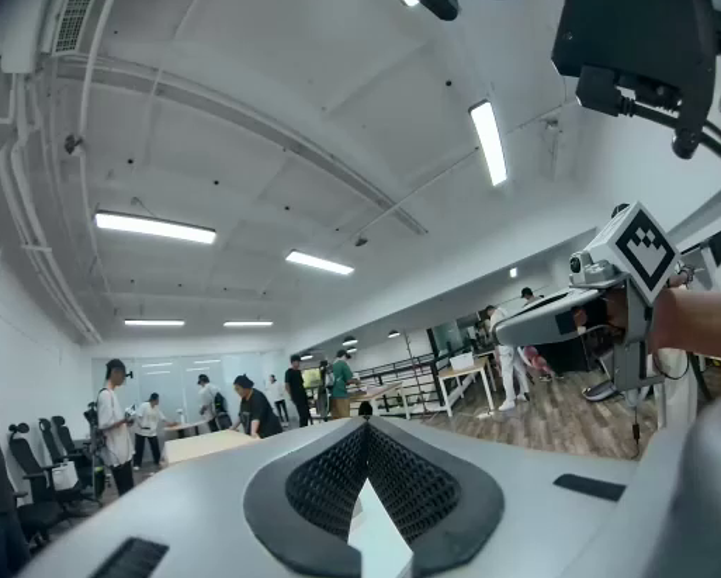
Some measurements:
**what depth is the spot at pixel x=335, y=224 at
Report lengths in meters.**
3.689 meters

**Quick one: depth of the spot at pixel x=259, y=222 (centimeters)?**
319.3 centimeters

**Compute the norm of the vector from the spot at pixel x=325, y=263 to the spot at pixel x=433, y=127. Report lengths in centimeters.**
227.7 centimeters

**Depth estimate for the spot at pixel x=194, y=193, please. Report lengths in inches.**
90.0 inches

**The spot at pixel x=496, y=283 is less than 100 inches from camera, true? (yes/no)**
no

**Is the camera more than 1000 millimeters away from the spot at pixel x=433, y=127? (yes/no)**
yes

